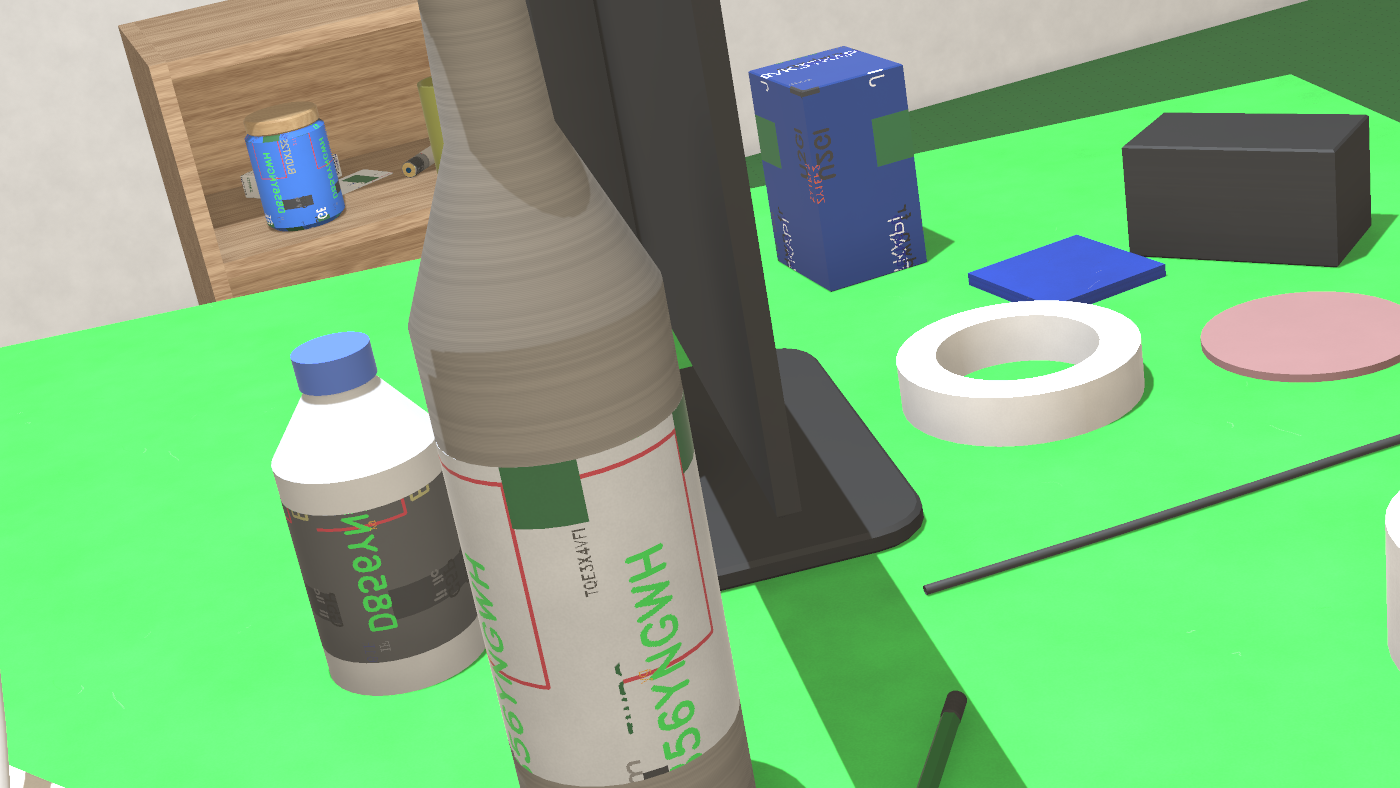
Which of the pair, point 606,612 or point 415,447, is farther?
point 415,447

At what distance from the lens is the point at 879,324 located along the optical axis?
98.1 centimetres

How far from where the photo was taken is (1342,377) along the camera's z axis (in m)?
0.83

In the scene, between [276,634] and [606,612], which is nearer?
[606,612]

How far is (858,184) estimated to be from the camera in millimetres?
1021

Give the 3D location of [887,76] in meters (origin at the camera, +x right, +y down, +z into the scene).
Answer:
(0.102, -0.173, 1.007)

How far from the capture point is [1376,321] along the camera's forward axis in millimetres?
871

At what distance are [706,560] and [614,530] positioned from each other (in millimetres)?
43

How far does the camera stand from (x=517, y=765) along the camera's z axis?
0.59 m

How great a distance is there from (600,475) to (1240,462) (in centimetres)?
35.5

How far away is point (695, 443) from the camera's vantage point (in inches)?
33.73

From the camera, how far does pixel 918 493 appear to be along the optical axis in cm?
79.6

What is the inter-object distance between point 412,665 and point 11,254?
3.18 m

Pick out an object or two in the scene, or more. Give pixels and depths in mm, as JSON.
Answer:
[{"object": "block", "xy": [1249, 187], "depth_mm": 956}, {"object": "coaster", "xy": [1305, 337], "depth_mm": 867}]

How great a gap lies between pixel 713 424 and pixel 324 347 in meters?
0.23

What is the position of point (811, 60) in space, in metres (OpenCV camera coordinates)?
(0.063, -0.189, 1.050)

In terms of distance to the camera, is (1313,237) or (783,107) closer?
(1313,237)

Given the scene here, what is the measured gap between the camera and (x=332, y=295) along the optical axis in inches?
46.38
